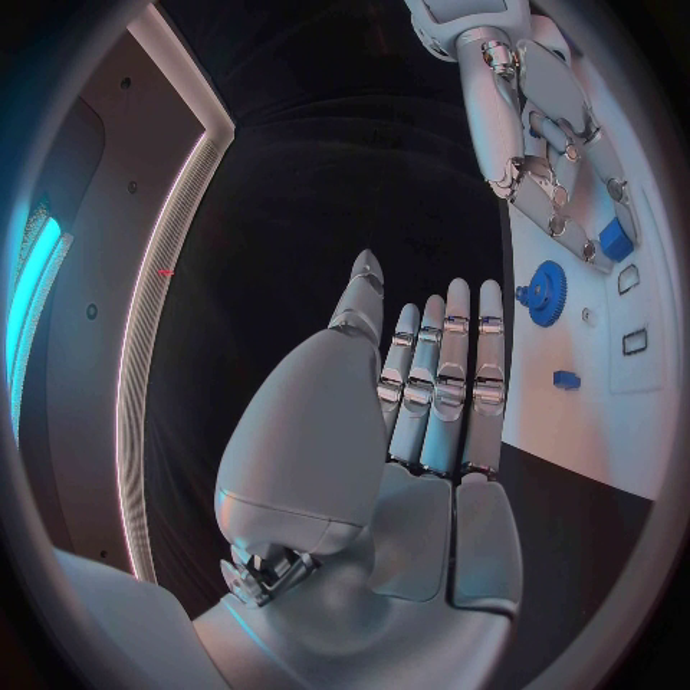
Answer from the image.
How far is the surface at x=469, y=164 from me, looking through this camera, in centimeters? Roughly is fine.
53
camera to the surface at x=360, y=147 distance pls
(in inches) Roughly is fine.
27
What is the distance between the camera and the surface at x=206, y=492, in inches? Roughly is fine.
22
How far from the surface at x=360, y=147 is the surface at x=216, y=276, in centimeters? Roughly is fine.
80
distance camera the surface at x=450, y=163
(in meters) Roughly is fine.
0.55
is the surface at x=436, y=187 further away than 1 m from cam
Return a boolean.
False
